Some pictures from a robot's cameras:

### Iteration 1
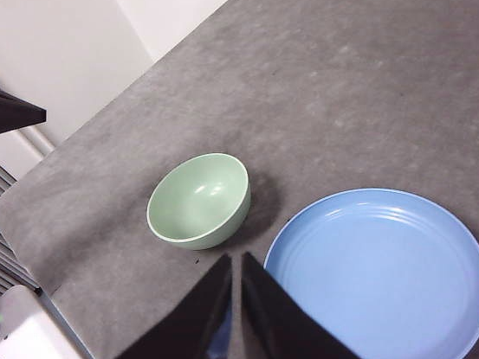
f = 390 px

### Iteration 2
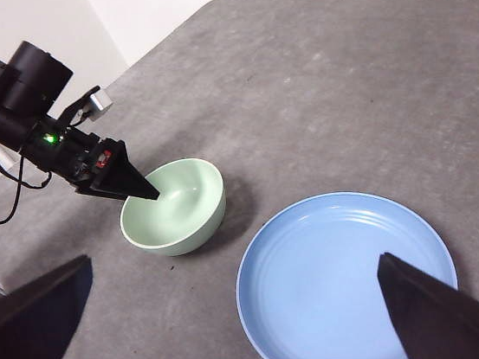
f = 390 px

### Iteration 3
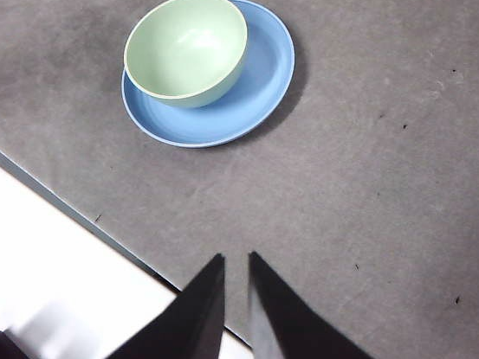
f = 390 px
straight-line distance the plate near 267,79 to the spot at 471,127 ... 0.21 m
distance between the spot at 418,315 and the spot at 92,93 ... 0.43 m
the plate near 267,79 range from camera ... 0.43 m
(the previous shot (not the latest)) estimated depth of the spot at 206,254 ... 0.47 m
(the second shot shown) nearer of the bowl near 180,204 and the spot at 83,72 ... the bowl near 180,204
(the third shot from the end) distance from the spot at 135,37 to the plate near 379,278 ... 1.26 m
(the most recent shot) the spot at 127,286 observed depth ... 0.38 m
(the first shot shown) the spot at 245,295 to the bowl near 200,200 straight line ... 0.43 m
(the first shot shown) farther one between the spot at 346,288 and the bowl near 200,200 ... the bowl near 200,200
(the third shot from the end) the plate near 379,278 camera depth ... 0.38 m
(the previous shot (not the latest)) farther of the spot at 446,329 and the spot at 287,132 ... the spot at 287,132
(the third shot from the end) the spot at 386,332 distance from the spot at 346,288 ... 0.05 m
